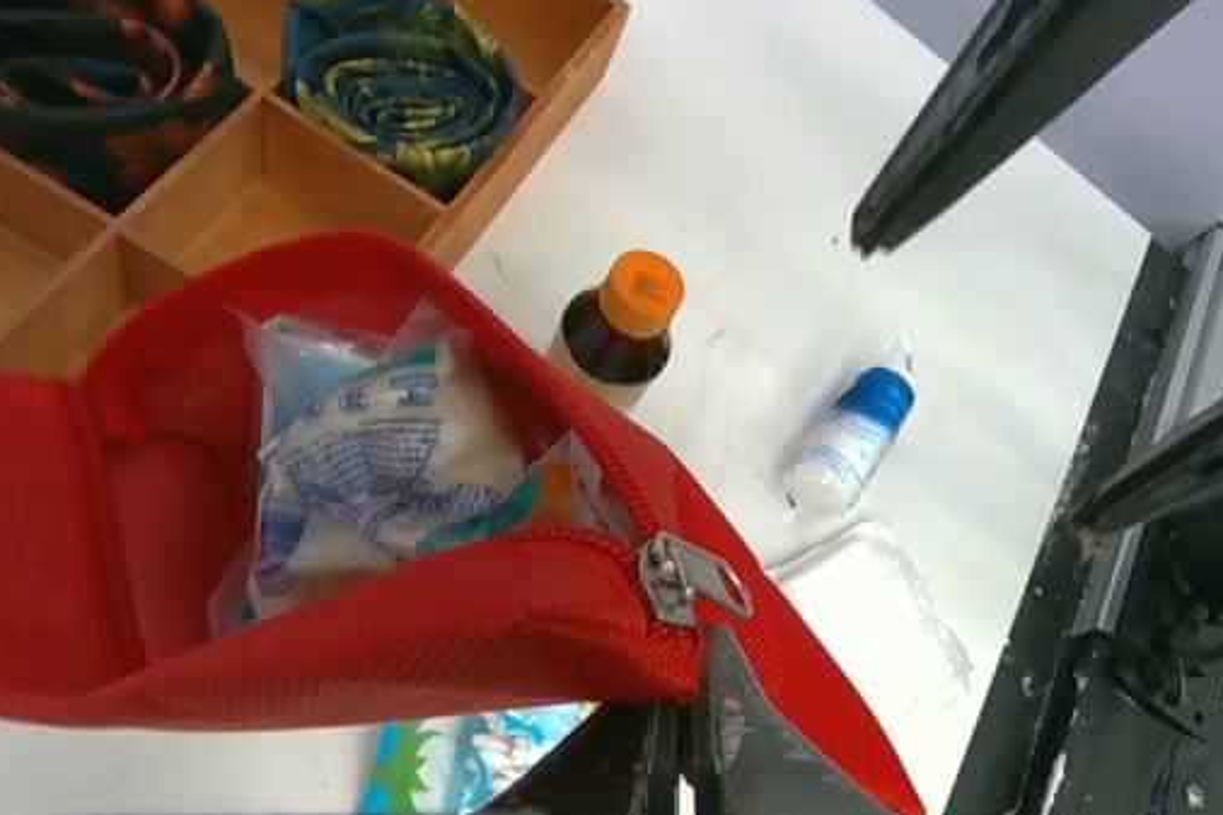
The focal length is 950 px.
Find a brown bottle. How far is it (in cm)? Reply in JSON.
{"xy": [615, 339], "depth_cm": 35.1}
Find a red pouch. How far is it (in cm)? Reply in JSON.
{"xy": [88, 509], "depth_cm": 16.9}
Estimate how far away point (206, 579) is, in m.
0.179
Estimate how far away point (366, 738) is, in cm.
33.8
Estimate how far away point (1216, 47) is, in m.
0.611
